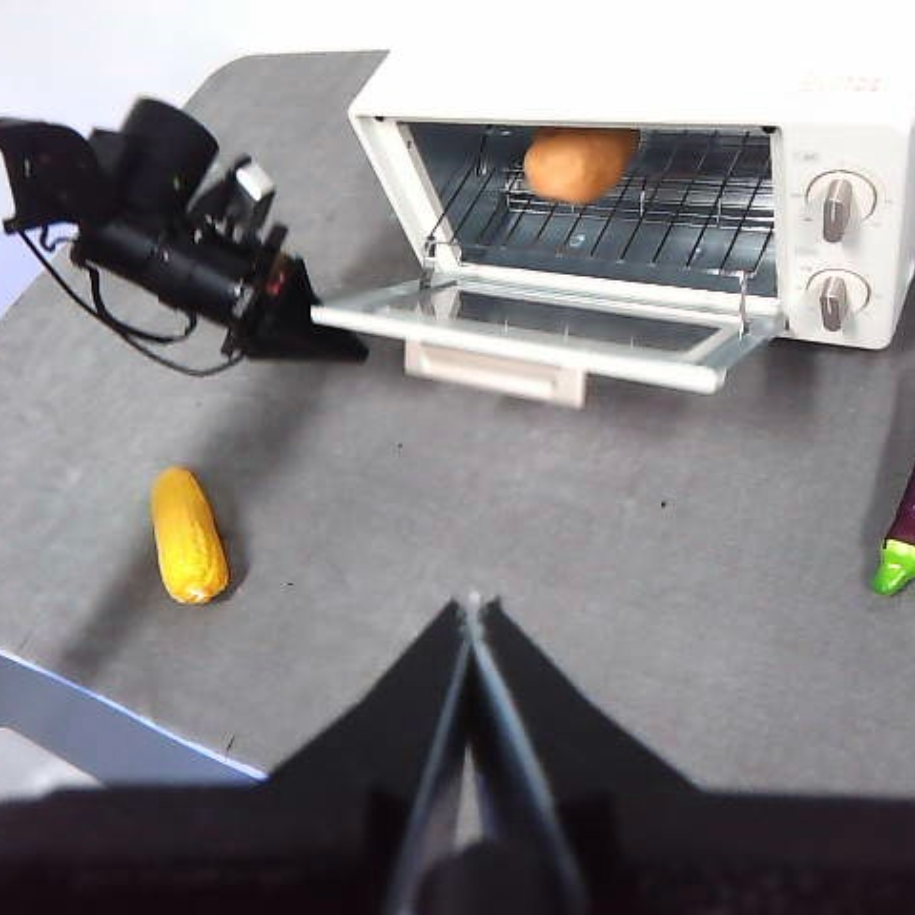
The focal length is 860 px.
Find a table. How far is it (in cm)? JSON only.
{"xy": [654, 553], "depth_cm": 56.6}
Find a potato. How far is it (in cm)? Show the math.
Location: (578, 161)
Edge pixels: (525, 167), (626, 167)
Size in pixels = 626 − 525 = 101 px
Actual size ≈ 6.7 cm
Depth = focal length × actual size ÷ size in pixels = 860 × 6.7 ÷ 101 = 57.0 cm
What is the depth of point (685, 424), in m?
0.614
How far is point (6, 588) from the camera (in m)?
0.718
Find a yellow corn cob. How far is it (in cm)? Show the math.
Location: (191, 536)
Edge pixels: (155, 542), (218, 529)
Size in pixels = √((218 − 155)² + (542 − 529)²) = 64 px
Actual size ≈ 4.6 cm
Depth = focal length × actual size ÷ size in pixels = 860 × 4.6 ÷ 64 = 61.8 cm
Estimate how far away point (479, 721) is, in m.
0.111
